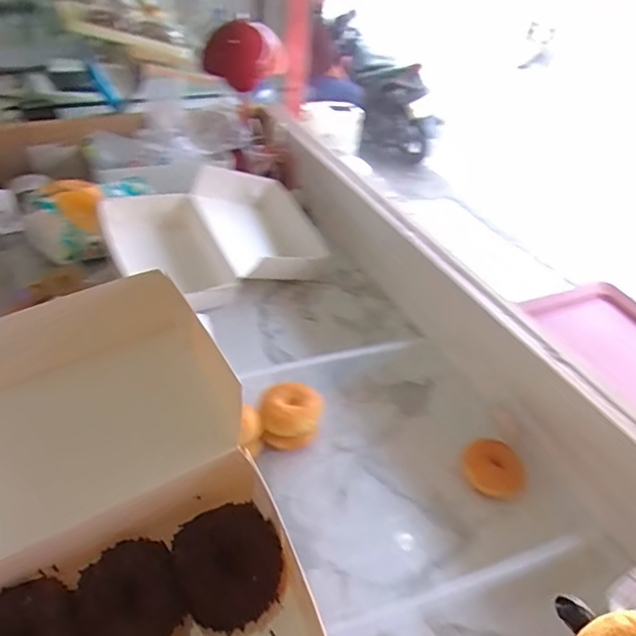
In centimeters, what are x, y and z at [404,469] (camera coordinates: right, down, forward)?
(9.6, 16.7, 59.7)

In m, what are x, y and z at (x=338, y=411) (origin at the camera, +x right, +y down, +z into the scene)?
(0.025, 0.115, 0.663)

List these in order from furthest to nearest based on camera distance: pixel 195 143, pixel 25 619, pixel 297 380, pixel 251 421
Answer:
pixel 195 143 > pixel 297 380 > pixel 251 421 > pixel 25 619

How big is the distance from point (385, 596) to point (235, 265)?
1.968ft

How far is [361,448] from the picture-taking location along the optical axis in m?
0.62

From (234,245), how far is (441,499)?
537 mm

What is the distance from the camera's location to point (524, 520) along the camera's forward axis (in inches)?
21.35

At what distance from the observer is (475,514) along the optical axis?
0.56m

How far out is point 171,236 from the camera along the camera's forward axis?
2.818ft

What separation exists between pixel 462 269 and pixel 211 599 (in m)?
0.50

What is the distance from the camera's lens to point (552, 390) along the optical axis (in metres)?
0.60

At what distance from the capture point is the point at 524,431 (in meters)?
0.60

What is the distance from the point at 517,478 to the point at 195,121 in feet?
2.62

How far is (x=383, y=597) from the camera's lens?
0.49m

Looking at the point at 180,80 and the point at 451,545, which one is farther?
the point at 180,80

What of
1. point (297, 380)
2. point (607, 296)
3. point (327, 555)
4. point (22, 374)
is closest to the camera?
point (22, 374)

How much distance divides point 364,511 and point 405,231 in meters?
0.39

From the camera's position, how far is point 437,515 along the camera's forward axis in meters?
0.56

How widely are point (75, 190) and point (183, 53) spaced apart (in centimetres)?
82.5

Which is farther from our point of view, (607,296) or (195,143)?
(607,296)

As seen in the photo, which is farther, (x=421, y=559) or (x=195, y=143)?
(x=195, y=143)

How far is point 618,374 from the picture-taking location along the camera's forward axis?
980 mm

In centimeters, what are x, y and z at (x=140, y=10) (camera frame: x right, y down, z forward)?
(-44.1, -76.5, 134.3)
